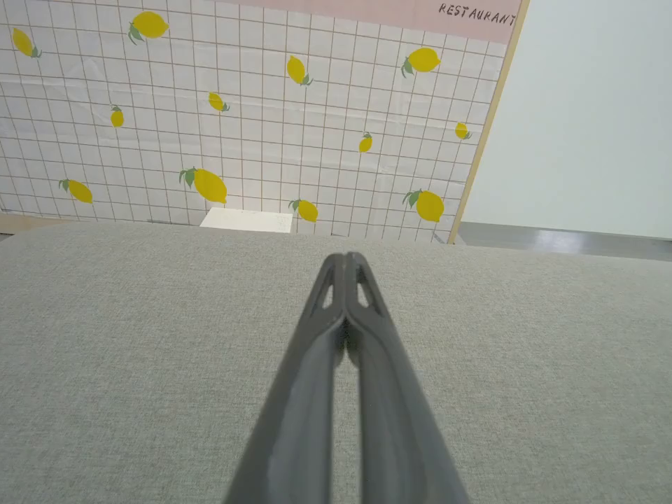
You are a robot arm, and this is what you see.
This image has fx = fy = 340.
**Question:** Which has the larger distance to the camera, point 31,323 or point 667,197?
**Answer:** point 667,197

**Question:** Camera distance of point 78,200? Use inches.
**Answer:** 36.3

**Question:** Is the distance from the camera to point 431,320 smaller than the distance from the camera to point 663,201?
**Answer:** yep

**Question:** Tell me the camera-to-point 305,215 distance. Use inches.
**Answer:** 38.5

